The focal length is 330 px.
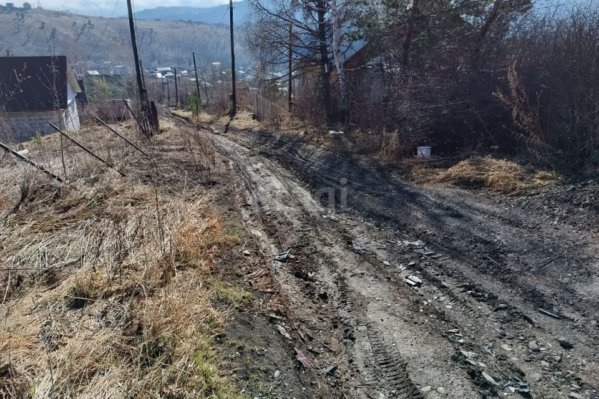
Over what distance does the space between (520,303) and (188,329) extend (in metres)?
3.07

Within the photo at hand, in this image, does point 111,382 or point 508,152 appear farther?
point 508,152

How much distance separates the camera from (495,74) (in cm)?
796

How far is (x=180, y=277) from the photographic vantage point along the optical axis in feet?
11.2

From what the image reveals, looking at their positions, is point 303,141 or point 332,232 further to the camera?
point 303,141

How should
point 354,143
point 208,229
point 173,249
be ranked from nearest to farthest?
point 173,249, point 208,229, point 354,143

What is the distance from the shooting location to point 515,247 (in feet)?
13.5

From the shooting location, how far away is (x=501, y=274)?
12.1 feet

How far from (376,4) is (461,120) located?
571cm

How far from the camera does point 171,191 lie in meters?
6.51

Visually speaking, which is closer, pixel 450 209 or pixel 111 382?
pixel 111 382

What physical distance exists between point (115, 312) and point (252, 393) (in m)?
1.41

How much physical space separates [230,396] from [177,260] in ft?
6.35

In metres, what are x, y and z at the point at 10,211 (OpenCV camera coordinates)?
(-4.11, 0.17, 4.72)

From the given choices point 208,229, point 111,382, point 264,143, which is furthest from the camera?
point 264,143

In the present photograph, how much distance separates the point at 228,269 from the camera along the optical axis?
402 centimetres

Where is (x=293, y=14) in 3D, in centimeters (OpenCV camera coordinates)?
(-23, -718, 1288)

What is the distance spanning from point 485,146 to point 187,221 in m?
6.99

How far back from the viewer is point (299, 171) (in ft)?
27.7

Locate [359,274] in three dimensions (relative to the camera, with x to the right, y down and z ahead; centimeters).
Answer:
(71, 89, 395)

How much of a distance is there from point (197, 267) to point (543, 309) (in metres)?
3.52

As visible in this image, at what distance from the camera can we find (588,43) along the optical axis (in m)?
6.41

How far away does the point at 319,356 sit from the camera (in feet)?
9.34
